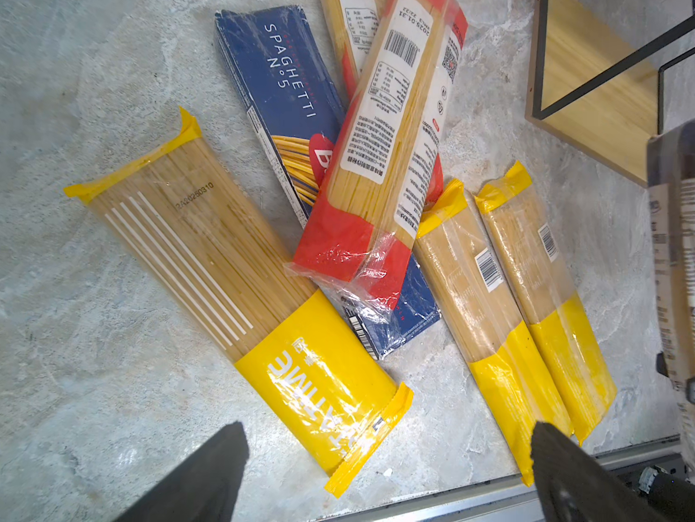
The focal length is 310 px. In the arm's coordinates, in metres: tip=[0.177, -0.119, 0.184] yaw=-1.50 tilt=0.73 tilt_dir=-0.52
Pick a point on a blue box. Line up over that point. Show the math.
Blue box: at (286, 88)
Spot straight below the gripper: (302, 352)
Offset right in the picture ≈ -0.017 m
Offset up in the picture ≈ 0.182 m
Picture right, in the arm's axes = (cos(yaw), sin(yaw)) = (cos(-1.50), sin(-1.50)) = (0.071, -0.997)
Picture up, in the arm's axes = (-sin(yaw), cos(yaw)) = (0.997, 0.071)
Move = offset right · picture right + offset up · picture up = -0.017 · (0.071, -0.997) + 0.182 · (0.997, 0.071) = (0.180, 0.030) m
Target = tip + move = (0.177, -0.119) + (0.180, 0.030) = (0.357, -0.089) m
Length of the move = √(0.180² + 0.030²) = 0.182 m
Lined up before the move (within 0.02 m)? 0.182 ≥ 0.02, so no
